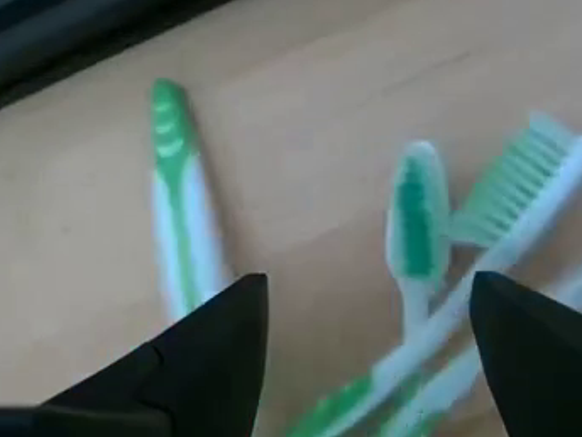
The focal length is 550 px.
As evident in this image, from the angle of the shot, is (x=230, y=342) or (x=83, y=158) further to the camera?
(x=83, y=158)

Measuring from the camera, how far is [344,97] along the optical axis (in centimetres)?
13.4

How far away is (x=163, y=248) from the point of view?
143 millimetres

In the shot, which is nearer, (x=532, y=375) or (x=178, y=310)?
(x=532, y=375)

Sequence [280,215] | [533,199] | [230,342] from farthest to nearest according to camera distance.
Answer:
1. [280,215]
2. [533,199]
3. [230,342]

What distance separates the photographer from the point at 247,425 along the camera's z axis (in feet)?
0.297

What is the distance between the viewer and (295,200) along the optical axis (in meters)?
0.136

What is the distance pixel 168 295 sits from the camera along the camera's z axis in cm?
14.3

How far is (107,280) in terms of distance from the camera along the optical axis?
0.149 meters

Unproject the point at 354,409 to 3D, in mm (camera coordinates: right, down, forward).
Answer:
(14, 43, 125)

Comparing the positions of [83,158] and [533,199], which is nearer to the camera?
[533,199]

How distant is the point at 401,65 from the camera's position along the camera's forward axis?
0.130 meters

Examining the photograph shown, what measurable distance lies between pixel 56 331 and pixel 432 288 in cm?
10.1

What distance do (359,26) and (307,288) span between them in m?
0.066

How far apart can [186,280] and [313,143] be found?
0.046 m

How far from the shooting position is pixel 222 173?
14.2 centimetres

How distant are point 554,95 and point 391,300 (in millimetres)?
59

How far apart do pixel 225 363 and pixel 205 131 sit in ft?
0.268

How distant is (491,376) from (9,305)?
0.130 m

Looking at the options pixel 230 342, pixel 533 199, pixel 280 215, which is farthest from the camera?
pixel 280 215

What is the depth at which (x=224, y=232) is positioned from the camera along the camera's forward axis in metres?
0.140

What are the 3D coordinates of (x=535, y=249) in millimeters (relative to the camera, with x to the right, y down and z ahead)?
(53, 7, 116)

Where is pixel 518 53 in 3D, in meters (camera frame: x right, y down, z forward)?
(0.053, -0.038, 0.122)
